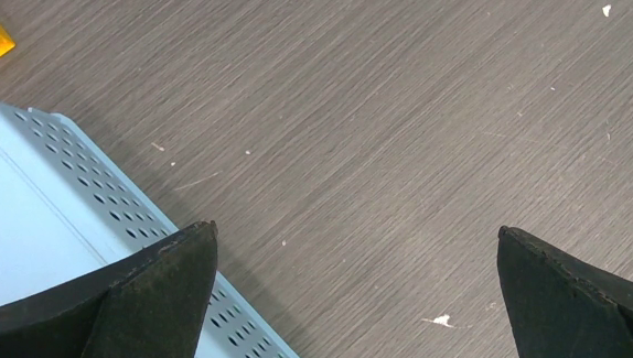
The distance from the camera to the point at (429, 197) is 13.7 inches.
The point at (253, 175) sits 14.2 inches from the camera.
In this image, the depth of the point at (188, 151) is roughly 14.4 inches.
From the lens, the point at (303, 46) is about 14.7 inches away.
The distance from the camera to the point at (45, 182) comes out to 11.2 inches.
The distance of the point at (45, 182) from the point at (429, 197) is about 9.7 inches.
